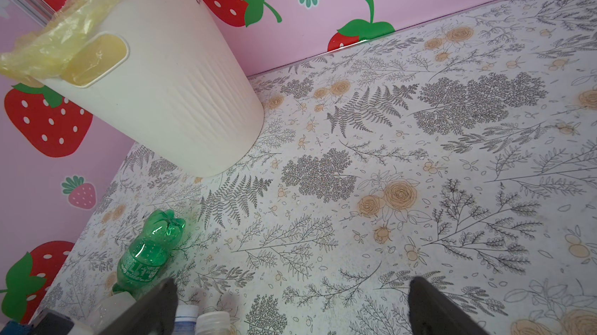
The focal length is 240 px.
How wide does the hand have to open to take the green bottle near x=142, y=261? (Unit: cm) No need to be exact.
I'd say 6 centimeters.
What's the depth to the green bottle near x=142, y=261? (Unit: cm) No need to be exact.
Maybe 37 centimeters.
